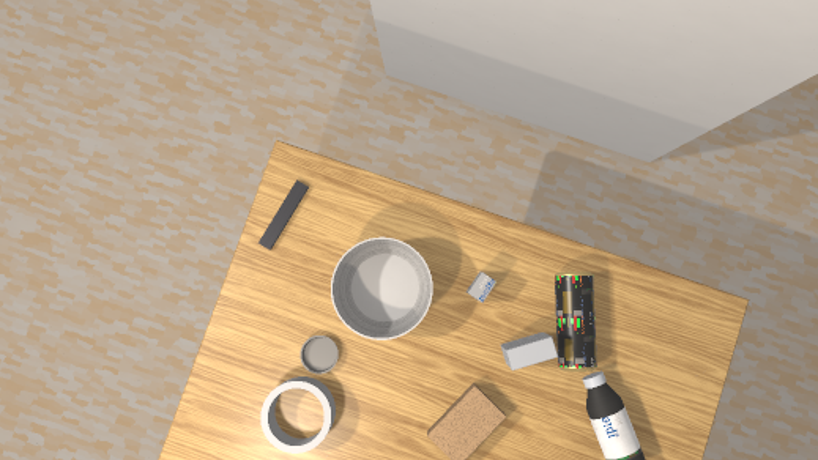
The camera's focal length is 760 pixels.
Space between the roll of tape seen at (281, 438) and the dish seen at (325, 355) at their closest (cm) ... 0.9
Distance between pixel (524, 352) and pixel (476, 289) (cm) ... 10.5
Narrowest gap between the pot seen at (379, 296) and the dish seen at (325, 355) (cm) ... 4.5
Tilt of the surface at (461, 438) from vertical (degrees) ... 90
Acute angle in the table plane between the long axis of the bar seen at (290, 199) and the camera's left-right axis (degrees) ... 59
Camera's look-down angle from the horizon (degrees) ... 86
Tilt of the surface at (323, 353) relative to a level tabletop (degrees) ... 0
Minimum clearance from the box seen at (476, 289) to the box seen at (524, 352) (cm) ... 6.7
